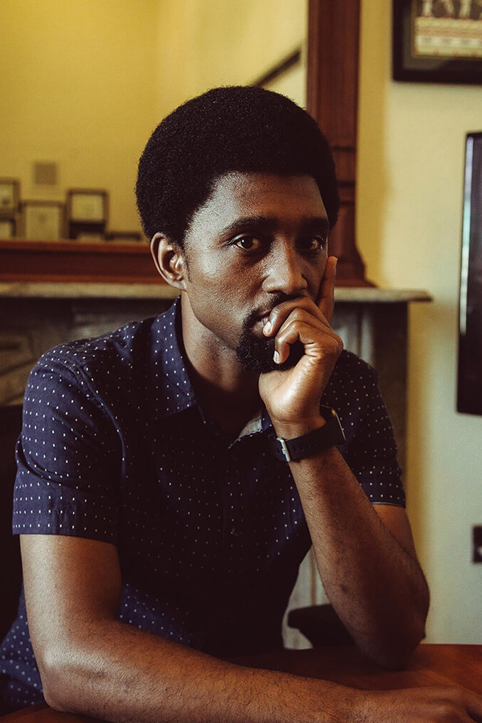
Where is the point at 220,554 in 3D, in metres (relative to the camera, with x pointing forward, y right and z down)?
(1.08, -0.03, 0.28)

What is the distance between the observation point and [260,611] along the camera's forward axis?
1134mm

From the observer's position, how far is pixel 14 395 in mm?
2289

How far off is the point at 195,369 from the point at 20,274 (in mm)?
1332

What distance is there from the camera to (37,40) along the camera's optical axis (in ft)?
12.8

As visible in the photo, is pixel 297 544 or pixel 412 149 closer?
pixel 297 544

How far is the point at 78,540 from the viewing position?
2.89 ft

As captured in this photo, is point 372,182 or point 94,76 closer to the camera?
point 372,182

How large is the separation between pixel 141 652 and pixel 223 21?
9.64 feet

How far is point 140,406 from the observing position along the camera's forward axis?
3.49 feet

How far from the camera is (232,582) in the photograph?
1.09m

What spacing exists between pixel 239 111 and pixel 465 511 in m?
1.65

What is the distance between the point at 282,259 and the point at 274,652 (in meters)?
0.51

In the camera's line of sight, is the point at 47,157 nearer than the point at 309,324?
No

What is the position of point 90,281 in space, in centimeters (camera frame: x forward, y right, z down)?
(223, -45, -24)

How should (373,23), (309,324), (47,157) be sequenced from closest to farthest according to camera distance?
(309,324) → (373,23) → (47,157)

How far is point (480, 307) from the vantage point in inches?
76.0

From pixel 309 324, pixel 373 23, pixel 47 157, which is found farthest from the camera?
pixel 47 157

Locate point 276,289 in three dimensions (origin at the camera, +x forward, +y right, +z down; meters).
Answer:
(1.03, 0.05, -0.10)

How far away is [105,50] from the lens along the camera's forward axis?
156 inches

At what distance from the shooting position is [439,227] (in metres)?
2.26

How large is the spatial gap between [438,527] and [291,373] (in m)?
1.47

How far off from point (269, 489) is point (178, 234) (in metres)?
0.41
